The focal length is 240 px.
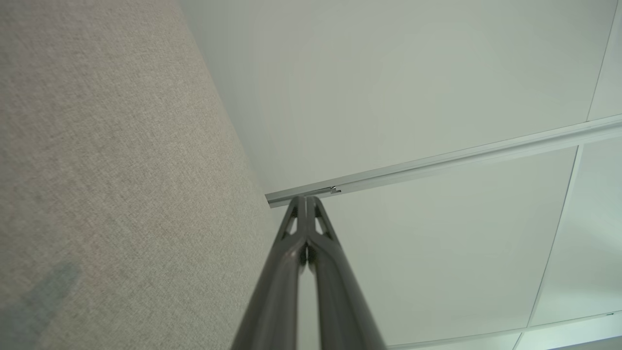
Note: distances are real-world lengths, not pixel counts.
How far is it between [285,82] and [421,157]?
453mm

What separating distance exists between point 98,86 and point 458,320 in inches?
56.87

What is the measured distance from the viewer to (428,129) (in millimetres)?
673

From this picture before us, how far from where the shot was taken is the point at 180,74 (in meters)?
0.27

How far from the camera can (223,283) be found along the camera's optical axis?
250 mm

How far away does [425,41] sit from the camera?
561 millimetres

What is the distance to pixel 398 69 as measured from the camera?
1.953 ft

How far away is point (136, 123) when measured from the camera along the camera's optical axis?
190mm

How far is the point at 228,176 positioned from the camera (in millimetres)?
323

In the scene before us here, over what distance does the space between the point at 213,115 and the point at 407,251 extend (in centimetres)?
83.3

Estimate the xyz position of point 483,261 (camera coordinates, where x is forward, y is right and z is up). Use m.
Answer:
(0.912, 0.676, -0.298)

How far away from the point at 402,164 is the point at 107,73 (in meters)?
0.70

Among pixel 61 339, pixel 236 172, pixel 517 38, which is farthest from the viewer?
pixel 517 38

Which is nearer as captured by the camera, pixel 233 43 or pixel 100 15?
pixel 100 15

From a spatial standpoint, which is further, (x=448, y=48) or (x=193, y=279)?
(x=448, y=48)

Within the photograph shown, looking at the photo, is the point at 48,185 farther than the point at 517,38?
No

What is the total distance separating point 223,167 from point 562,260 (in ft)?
4.24

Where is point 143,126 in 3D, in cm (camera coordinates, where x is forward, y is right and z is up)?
(19.6, -14.1, 5.0)

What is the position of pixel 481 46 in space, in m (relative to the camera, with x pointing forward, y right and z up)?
(0.561, 0.416, 0.342)

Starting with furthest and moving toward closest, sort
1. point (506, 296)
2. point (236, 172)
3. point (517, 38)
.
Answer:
point (506, 296) > point (517, 38) > point (236, 172)

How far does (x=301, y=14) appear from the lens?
0.54 metres

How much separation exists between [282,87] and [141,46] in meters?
0.43

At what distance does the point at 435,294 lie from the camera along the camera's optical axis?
1.01 meters
